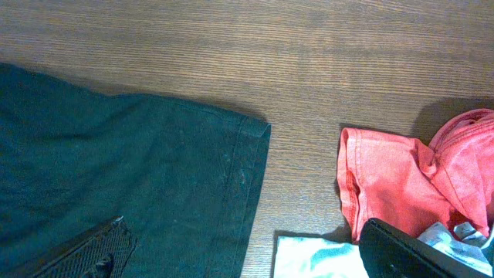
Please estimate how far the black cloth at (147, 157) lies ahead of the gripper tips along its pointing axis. Around 0.145 meters
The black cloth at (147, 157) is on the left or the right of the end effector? Left
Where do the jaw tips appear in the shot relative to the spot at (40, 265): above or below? Above
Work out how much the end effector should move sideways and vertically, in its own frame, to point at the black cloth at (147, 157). Left 0.098 meters / down 0.050 meters
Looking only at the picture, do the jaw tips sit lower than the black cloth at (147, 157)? Yes
